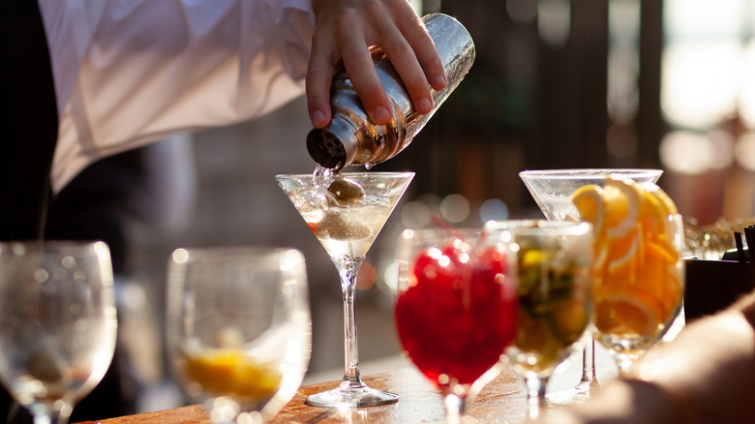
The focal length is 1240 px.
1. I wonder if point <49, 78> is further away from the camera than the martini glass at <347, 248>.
Yes.
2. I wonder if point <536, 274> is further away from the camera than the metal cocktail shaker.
No.
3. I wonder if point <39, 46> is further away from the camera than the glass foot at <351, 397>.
Yes.
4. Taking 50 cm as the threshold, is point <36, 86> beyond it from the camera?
Yes.
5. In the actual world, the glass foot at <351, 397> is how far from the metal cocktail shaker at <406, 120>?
Roughly 22 cm in a straight line.
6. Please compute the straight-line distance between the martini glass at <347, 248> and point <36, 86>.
35 cm or so.
